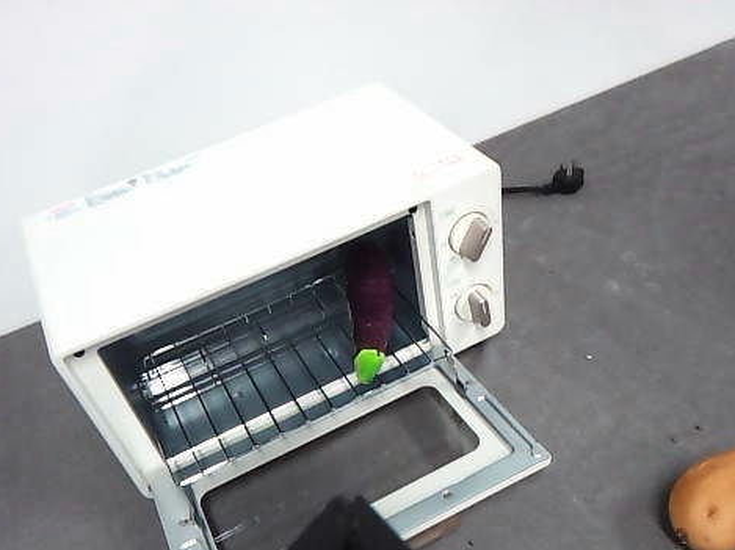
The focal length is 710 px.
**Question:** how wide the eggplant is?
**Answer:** around 3.6 centimeters

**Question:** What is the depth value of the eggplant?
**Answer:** around 61.6 centimeters

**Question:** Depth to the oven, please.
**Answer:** around 51.1 centimeters

